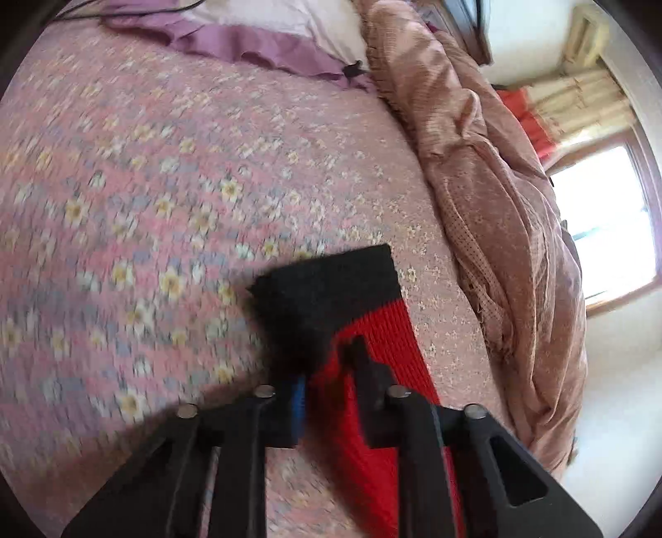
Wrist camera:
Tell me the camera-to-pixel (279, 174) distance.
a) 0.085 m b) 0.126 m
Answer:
b
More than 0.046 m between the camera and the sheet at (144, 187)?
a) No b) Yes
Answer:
b
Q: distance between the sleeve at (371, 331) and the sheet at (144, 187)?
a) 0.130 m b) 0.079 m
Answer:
a
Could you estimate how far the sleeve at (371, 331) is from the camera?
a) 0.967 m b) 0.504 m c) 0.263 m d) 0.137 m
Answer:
d
